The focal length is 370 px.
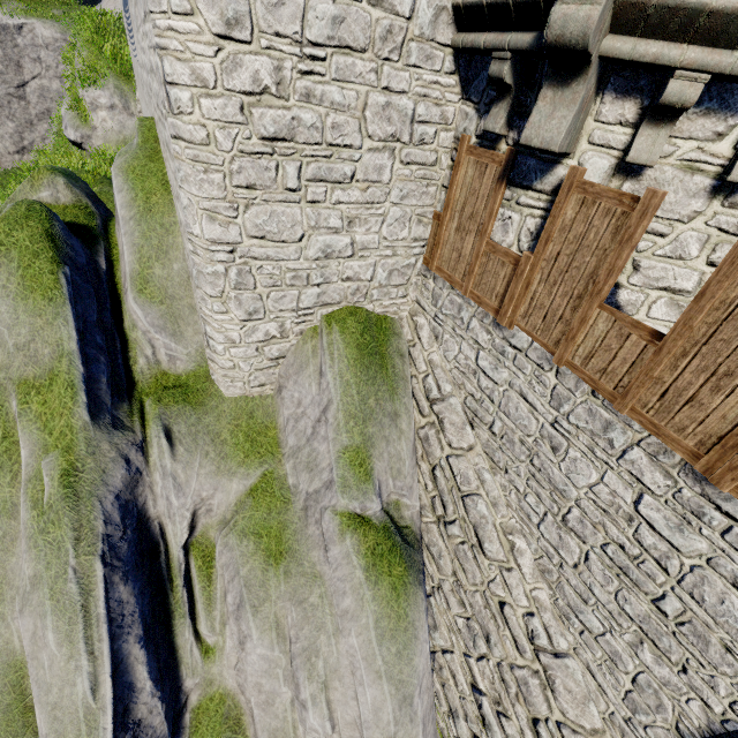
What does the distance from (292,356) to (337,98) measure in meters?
4.13

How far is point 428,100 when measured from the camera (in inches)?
215

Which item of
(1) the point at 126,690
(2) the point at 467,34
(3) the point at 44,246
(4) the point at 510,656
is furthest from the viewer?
(4) the point at 510,656

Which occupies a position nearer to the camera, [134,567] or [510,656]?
[134,567]

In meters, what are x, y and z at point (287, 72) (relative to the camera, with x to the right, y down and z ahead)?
(-0.99, -3.62, 4.50)

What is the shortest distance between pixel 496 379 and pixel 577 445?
1576 millimetres

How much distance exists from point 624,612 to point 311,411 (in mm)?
5438

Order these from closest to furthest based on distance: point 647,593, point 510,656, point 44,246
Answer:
point 647,593 → point 44,246 → point 510,656

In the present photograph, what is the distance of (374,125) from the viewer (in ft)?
17.5

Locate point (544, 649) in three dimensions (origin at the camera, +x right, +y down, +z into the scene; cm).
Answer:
(289, 461, 606)

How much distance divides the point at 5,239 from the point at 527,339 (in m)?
8.61

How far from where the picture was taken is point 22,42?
2539cm

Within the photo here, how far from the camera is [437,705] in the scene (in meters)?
8.70

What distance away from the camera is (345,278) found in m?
6.68

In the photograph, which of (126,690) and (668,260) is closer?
(668,260)

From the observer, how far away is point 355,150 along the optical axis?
5418mm

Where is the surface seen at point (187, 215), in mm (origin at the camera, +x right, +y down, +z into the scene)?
(-2649, -2246, 5383)

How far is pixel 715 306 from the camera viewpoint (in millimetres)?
3461

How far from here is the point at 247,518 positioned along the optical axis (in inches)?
270

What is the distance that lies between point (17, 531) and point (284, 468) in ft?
13.0

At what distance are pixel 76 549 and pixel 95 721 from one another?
2.35 meters

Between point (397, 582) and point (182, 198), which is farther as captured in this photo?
point (397, 582)

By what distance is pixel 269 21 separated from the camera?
4152 millimetres
